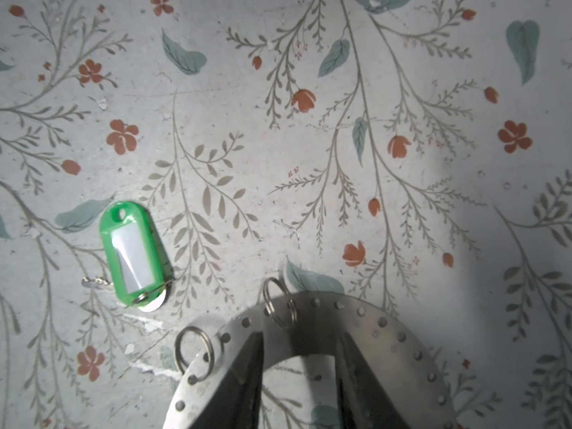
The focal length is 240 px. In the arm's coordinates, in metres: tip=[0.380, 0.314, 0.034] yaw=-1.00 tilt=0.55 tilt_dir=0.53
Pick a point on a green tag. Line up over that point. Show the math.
Green tag: pixel (131, 254)
Going straight down, the gripper lands at: (296, 323)
Gap right in the picture ≈ -0.079 m
Gap up in the picture ≈ 0.032 m
Picture right, in the arm's axes = (cos(yaw), sin(yaw)) = (cos(-1.00), sin(-1.00)) = (0.540, -0.841)
Picture up, in the arm's axes = (-sin(yaw), cos(yaw)) = (0.841, 0.540)
Move = gap right · picture right + gap up · picture up = -0.079 · (0.540, -0.841) + 0.032 · (0.841, 0.540) = (-0.016, 0.084) m
New position = tip + move = (0.380, 0.314) + (-0.016, 0.084) = (0.364, 0.398) m
Distance to move = √((-0.016)² + 0.084²) = 0.086 m
Lined up already (within 0.02 m)? 0.086 ≥ 0.02, so no
